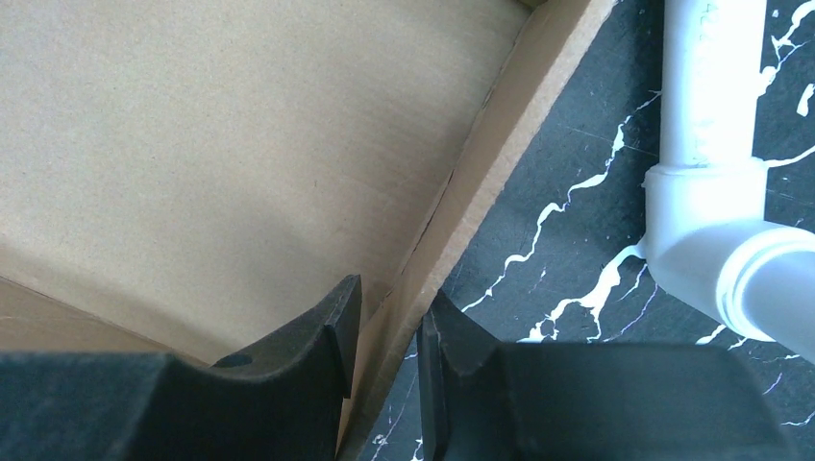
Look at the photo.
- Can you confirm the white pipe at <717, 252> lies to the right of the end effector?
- Yep.
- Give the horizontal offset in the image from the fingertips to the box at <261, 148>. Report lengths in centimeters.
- 4.5 centimeters left.
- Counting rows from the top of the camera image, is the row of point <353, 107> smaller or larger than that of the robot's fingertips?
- Smaller.
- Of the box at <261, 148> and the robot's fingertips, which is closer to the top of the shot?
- The box at <261, 148>.
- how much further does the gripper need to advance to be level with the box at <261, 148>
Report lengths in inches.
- ~1.6 inches.
